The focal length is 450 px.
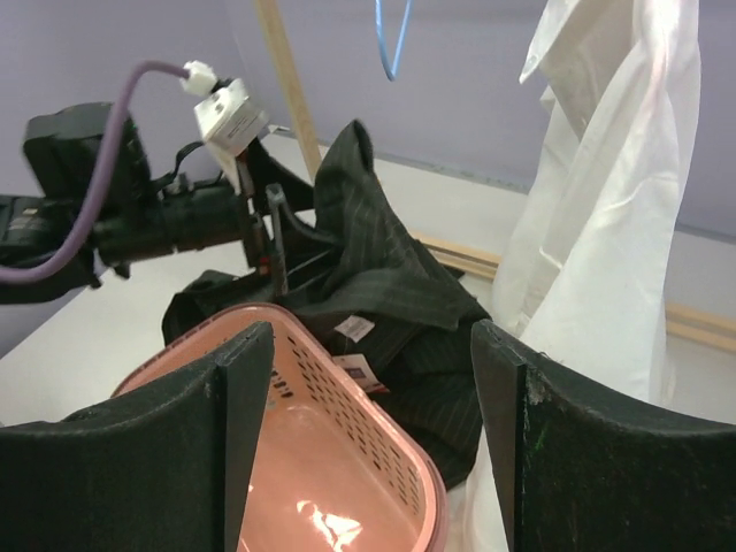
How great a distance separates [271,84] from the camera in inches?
37.29

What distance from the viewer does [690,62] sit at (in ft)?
0.64

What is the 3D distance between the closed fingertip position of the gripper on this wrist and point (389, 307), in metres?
0.21

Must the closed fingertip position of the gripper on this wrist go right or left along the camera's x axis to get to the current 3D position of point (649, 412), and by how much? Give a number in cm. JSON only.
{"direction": "right", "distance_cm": 4.7}

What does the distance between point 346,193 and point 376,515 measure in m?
0.33

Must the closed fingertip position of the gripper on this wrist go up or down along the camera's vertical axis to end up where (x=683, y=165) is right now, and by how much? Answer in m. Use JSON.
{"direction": "up", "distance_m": 0.070}

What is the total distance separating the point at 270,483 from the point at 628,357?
412mm

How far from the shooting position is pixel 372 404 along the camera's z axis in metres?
0.37

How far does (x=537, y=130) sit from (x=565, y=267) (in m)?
0.54

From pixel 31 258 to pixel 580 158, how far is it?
0.37 m

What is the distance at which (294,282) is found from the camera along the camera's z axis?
1.316 ft

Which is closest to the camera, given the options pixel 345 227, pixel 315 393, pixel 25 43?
pixel 345 227

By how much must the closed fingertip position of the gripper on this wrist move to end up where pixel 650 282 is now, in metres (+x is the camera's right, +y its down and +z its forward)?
(0.132, -0.016, 0.064)

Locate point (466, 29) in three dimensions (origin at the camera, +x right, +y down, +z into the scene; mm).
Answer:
(131, -366, 649)

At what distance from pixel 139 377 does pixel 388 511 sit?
0.28 metres

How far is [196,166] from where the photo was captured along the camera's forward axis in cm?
91.5

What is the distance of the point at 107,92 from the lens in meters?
0.74

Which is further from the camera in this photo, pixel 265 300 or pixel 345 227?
pixel 265 300

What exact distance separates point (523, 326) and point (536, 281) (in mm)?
67

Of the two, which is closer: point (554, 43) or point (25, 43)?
point (554, 43)

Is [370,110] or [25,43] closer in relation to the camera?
[25,43]

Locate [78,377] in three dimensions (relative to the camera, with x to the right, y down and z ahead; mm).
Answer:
(-432, 139, 649)

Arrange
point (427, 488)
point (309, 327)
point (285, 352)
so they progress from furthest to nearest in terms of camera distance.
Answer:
point (285, 352), point (309, 327), point (427, 488)

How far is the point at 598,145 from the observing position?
236 mm

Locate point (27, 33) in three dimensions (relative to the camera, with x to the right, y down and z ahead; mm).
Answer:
(-491, -349, 629)

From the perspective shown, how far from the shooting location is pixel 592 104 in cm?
27.9

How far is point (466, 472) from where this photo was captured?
468mm
